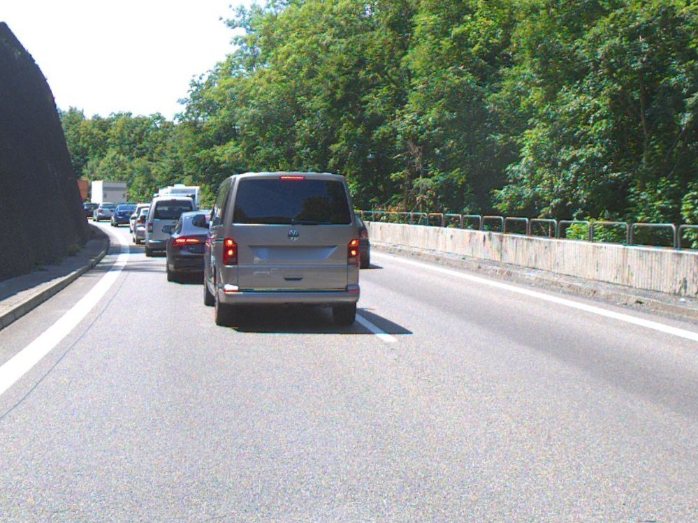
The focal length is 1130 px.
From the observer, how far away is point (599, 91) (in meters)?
35.6

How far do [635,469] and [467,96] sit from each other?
37897 millimetres

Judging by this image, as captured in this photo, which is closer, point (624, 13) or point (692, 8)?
point (624, 13)

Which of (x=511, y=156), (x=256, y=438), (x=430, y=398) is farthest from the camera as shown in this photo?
(x=511, y=156)

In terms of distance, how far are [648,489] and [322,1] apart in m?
64.3

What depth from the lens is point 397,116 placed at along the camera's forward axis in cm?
5766

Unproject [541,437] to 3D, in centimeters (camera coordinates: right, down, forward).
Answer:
(133, 116, 801)

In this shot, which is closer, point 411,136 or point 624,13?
point 624,13

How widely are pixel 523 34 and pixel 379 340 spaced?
69.1 feet

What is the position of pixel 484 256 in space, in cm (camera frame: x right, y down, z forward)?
(358, -14, 3018)

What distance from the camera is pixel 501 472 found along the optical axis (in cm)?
691

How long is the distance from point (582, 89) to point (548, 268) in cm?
1507

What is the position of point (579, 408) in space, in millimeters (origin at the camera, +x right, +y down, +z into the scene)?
(1827, 1109, 9180)

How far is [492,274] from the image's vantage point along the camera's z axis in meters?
25.6

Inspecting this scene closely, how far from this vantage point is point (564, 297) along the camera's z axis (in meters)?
19.7

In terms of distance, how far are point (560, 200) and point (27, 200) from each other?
19.8 metres

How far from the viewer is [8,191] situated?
2288 centimetres

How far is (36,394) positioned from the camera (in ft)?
29.9

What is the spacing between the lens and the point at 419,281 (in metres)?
23.7

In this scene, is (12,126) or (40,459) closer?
(40,459)

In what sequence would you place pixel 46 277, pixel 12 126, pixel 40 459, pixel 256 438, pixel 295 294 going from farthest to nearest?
pixel 12 126 → pixel 46 277 → pixel 295 294 → pixel 256 438 → pixel 40 459

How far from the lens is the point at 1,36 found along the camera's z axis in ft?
107

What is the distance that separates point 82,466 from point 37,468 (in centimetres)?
27
